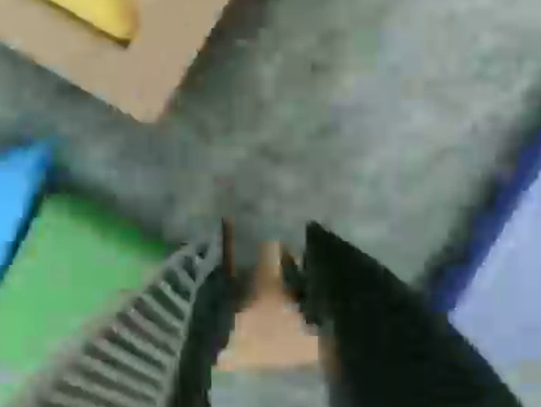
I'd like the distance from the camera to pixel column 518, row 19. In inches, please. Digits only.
3.8
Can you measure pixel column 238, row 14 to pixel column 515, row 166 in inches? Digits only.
2.1
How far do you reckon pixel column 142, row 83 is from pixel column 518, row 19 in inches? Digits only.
2.2
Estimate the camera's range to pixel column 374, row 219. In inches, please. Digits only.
4.6
